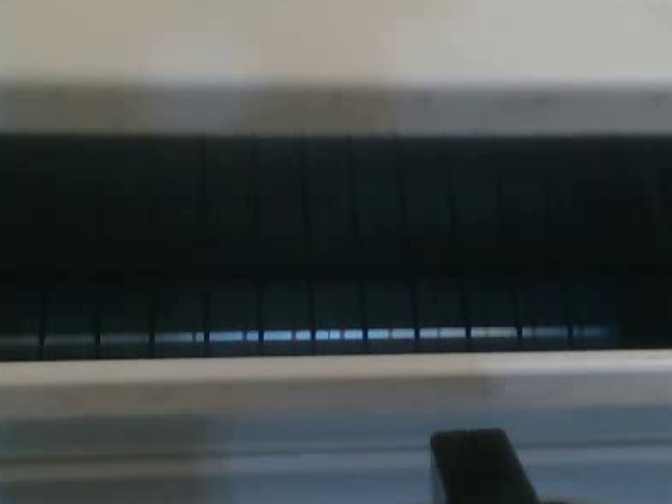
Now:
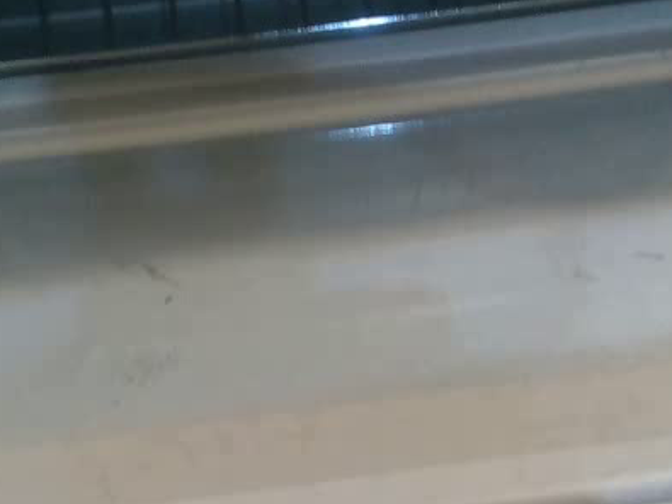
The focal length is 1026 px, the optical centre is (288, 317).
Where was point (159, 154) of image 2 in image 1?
[127, 477]
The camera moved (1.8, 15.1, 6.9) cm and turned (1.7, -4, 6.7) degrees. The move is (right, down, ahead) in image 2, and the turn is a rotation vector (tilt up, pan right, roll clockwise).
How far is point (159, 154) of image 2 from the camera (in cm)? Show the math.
In image 1: (127, 477)
Lens distortion: small
With the camera's turn undone = (127, 477) rotated by (-1.7, 4, -6.7) degrees = (220, 520)
Disparity in y = 520 - 154 = 366 px
Pixels from centre = 520 - 317 = 203 px
Depth = (focal length * move down - pixels from centre * move ahead) / disparity = (1026 * 15.1 - 203 * 6.9) / 366 = (15492.6 - 1400.7) / 366 = 14091.9 / 366 = 38.5 cm
